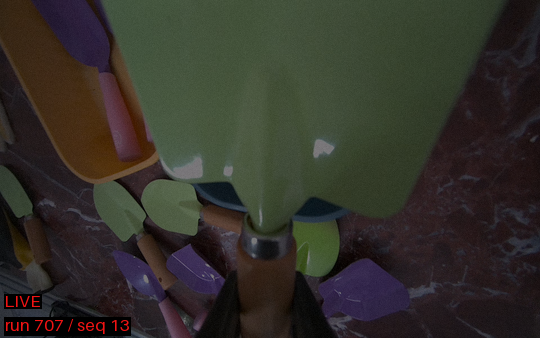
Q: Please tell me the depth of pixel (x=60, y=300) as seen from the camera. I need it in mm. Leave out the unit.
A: 447
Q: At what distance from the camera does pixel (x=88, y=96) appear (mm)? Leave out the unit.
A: 251
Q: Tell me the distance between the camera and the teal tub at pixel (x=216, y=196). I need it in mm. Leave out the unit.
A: 178
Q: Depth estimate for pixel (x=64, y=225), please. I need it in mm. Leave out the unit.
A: 364
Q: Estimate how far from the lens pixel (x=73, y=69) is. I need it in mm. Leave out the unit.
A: 241
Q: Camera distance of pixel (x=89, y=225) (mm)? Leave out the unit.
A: 344
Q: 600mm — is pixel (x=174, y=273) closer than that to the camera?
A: Yes
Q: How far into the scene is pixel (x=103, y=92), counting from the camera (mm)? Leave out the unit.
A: 231
